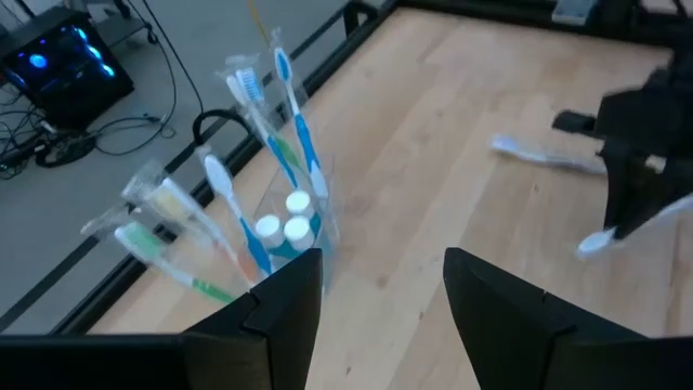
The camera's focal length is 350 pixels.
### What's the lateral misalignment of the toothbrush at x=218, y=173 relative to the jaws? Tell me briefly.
11.1 cm to the left, more or less.

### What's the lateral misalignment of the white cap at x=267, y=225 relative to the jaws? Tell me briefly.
8.0 cm to the left, more or less.

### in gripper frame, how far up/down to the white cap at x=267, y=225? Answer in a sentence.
You'd move 6.9 cm down.

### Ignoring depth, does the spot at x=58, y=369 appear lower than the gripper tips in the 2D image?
Yes.

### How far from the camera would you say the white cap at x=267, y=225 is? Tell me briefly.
About 30.1 cm from the camera.

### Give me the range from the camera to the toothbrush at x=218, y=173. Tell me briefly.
26.9 cm or so.

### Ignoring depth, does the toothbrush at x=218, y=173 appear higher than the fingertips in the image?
Yes.

